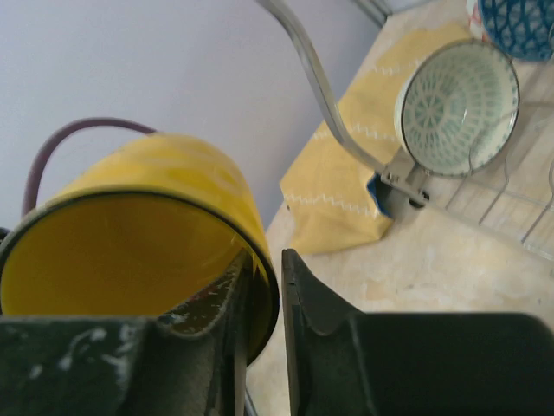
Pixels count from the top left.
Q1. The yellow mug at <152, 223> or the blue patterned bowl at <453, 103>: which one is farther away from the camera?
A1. The blue patterned bowl.

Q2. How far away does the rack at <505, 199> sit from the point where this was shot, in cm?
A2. 32.3 cm.

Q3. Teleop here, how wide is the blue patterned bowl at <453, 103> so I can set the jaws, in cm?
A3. 11.4 cm.

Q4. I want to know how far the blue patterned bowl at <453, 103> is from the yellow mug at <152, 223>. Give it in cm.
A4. 29.7 cm.

